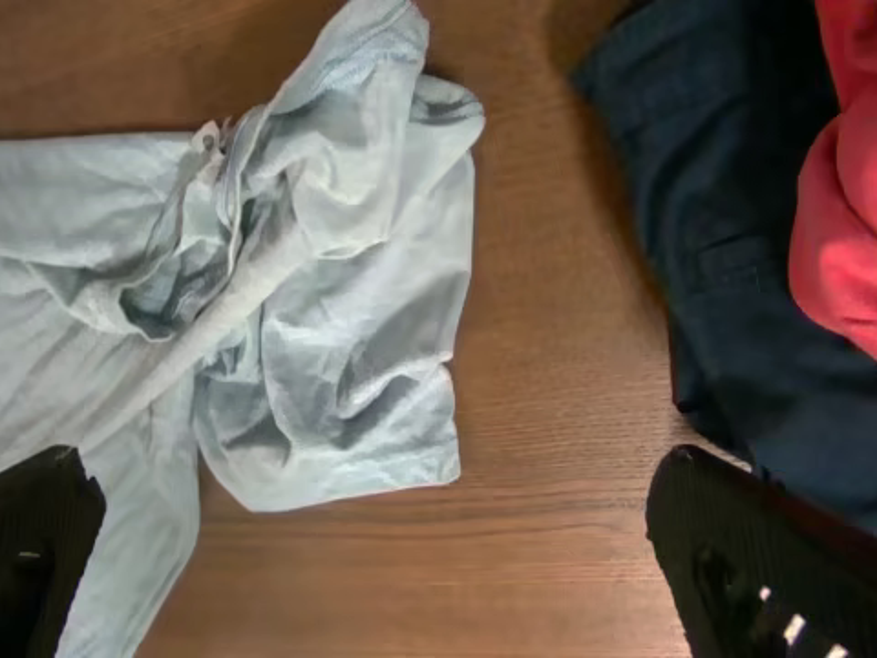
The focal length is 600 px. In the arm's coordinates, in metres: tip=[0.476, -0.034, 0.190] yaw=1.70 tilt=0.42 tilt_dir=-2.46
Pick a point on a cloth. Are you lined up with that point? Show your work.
Cloth: pixel (147, 298)
Spot straight below the gripper: (466, 368)
Gap right in the picture ~ -0.158 m
Gap up in the picture ~ 0.033 m
Picture right, in the arm's axes = (cos(yaw), sin(yaw)) = (cos(1.70), sin(1.70)) = (-0.129, 0.992)
Picture up, in the arm's axes = (-sin(yaw), cos(yaw)) = (-0.992, -0.129)
Move = gap right * picture right + gap up * picture up = -0.158 * (-0.129, 0.992) + 0.033 * (-0.992, -0.129) = (-0.012, -0.161) m
Goal = tip + move = (0.476, -0.034) + (-0.012, -0.161) = (0.464, -0.195) m
Distance to move = sqrt((-0.012)**2 + (-0.161)**2) = 0.161 m
Lined up (within 0.02 m)? 0.161 >= 0.02, so no
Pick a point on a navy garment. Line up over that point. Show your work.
Navy garment: pixel (702, 79)
Spot straight below the gripper: (466, 368)
Gap right in the picture ~ 0.085 m
Gap up in the picture ~ 0.114 m
Picture right, in the arm's axes = (cos(yaw), sin(yaw)) = (cos(1.70), sin(1.70)) = (-0.129, 0.992)
Picture up, in the arm's axes = (-sin(yaw), cos(yaw)) = (-0.992, -0.129)
Move = gap right * picture right + gap up * picture up = 0.085 * (-0.129, 0.992) + 0.114 * (-0.992, -0.129) = (-0.124, 0.070) m
Goal = tip + move = (0.476, -0.034) + (-0.124, 0.070) = (0.352, 0.036) m
Distance to move = sqrt((-0.124)**2 + 0.070**2) = 0.142 m
Lined up before the move (within 0.02 m)? 0.142 >= 0.02, so no
